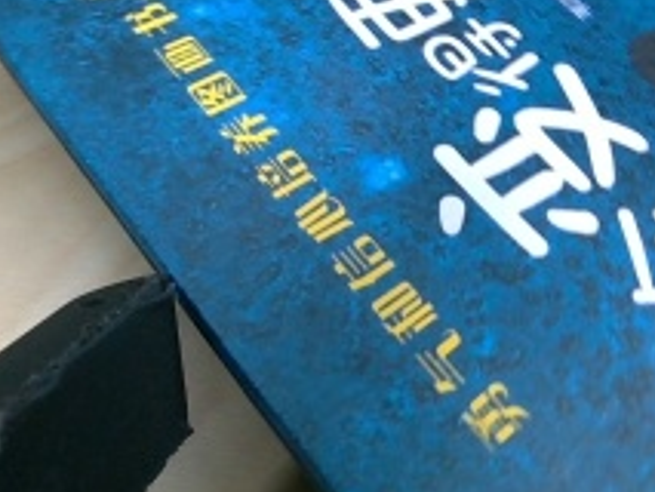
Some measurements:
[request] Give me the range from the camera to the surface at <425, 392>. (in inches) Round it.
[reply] 3 in
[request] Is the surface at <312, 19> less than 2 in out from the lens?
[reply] no
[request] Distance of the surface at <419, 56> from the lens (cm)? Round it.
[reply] 11 cm
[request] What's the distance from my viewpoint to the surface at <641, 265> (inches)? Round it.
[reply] 4 in
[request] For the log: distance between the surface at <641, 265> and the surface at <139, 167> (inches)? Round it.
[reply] 3 in
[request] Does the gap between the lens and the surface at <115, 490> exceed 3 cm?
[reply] yes
